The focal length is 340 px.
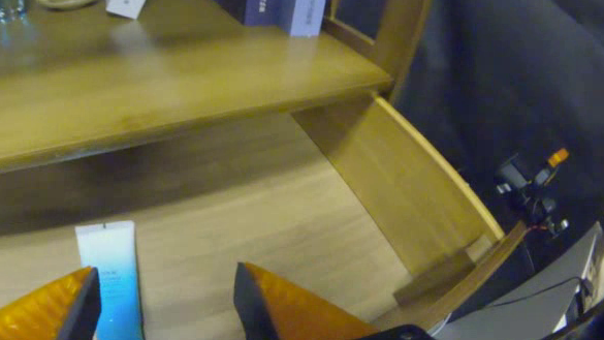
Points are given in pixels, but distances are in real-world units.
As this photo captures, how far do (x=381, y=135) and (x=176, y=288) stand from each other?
0.706 ft

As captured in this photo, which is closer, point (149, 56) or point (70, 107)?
point (70, 107)

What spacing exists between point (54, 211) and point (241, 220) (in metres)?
0.162

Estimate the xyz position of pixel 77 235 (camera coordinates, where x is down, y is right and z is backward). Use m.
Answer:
(0.062, -0.166, -0.213)

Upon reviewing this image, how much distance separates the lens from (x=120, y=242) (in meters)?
0.220

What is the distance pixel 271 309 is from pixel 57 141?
0.147 meters

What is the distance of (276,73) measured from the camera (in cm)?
24.4

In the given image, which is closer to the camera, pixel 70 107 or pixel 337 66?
pixel 70 107

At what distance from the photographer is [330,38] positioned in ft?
1.034

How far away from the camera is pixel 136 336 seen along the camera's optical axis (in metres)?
0.176

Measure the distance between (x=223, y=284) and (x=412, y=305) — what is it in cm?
15.6

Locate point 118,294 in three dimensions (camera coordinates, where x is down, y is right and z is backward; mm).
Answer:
(100, -115, -190)

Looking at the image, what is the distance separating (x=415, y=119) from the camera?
118.9cm

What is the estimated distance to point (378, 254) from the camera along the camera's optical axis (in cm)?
29.4

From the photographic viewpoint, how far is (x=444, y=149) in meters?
1.096

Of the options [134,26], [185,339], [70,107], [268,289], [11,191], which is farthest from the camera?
[134,26]

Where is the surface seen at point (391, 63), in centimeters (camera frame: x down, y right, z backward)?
(-10.0, 8.6, -27.8)

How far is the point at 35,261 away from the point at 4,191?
3.65 inches

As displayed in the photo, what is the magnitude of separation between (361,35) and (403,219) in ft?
0.625

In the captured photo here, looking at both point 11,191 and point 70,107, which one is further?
point 11,191

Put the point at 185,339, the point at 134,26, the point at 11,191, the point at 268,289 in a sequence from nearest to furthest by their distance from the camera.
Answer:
the point at 268,289 → the point at 185,339 → the point at 11,191 → the point at 134,26

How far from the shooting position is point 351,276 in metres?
0.273

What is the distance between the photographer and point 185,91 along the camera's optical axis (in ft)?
0.668
